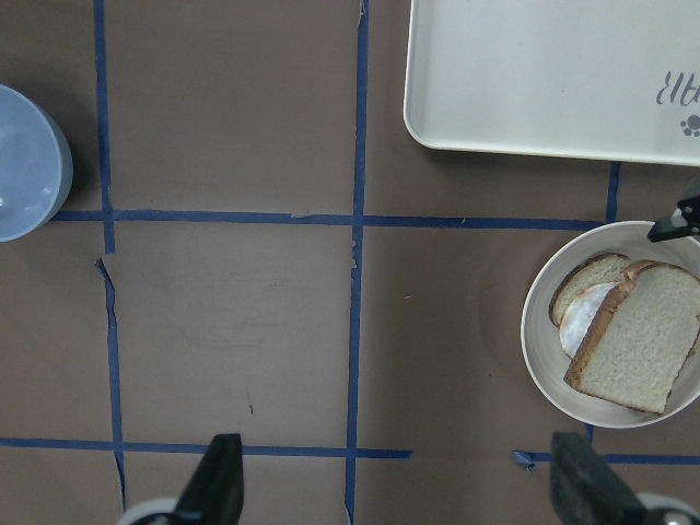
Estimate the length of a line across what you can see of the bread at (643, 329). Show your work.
Real span: about 13.3 cm
Endpoints: (610, 401), (674, 266)
Span in the image = sqrt((674 - 610)^2 + (401 - 266)^2) = 149 px
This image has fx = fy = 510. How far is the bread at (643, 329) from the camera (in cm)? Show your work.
Depth = focal length * real span / span in the image = 510 * 13.3 / 149 = 45.5 cm
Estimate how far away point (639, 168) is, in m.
0.477
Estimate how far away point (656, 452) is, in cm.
52.1
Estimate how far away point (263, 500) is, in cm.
52.8
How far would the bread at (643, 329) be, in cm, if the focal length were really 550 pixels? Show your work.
Depth = focal length * real span / span in the image = 550 * 13.3 / 149 = 49.1 cm
